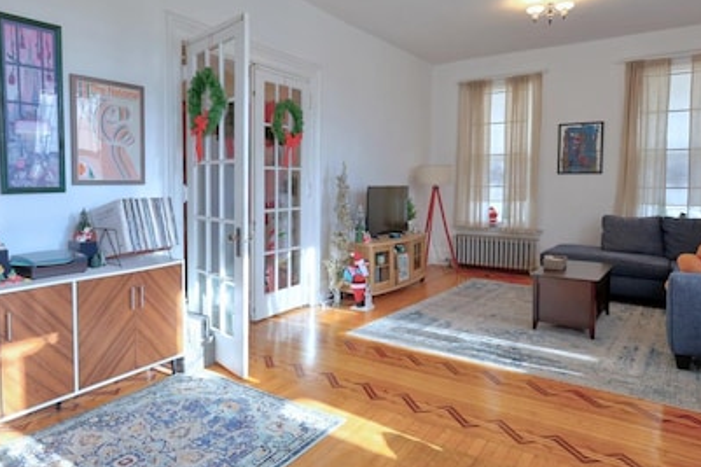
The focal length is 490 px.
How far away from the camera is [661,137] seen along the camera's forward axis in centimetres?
637

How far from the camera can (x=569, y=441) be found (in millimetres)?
2656

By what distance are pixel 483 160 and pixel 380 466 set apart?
228 inches

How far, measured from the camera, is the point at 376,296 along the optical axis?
552 cm

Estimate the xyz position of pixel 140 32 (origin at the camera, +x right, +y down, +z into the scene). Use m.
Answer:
(-1.46, -1.39, 3.13)

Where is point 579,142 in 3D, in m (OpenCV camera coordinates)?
(2.95, -1.21, 6.80)

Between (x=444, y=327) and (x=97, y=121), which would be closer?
(x=97, y=121)

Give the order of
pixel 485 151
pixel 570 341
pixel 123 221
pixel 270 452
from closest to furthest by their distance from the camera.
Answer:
pixel 270 452, pixel 123 221, pixel 570 341, pixel 485 151

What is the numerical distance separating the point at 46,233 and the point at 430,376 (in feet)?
8.57

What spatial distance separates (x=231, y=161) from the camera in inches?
125

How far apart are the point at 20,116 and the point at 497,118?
6.29 m

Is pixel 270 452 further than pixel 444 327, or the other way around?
pixel 444 327

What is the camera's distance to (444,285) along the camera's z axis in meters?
6.28

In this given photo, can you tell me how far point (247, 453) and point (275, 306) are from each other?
2.40 meters

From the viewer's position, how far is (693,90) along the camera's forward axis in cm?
620

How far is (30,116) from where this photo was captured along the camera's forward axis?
8.43 ft

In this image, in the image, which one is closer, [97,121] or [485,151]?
[97,121]

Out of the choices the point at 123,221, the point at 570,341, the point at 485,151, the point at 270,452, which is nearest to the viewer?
the point at 270,452

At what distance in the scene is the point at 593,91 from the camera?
21.8 ft

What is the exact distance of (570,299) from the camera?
436 cm

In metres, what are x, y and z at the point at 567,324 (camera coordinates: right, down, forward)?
(1.78, 0.75, 4.40)

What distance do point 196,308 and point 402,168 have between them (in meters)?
4.06

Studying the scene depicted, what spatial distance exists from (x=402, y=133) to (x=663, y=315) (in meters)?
3.56
